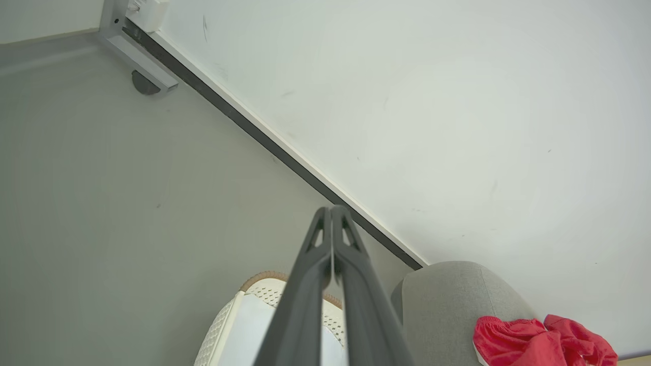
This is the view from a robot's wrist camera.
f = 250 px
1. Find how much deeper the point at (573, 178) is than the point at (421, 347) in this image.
Depth-wise, the point at (573, 178) exceeds the point at (421, 347) by 124 millimetres.
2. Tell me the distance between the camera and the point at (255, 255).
Seen from the camera, the point at (255, 255) lies at a depth of 595 millimetres.
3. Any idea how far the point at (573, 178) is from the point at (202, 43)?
A straight line from the point at (573, 178) to the point at (202, 43) would be 1109 millimetres long.
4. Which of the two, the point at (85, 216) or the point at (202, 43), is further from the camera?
Of the point at (85, 216) and the point at (202, 43), the one with the larger depth is the point at (202, 43).
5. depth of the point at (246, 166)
The distance between the lens and the point at (246, 166) is 727 millimetres.
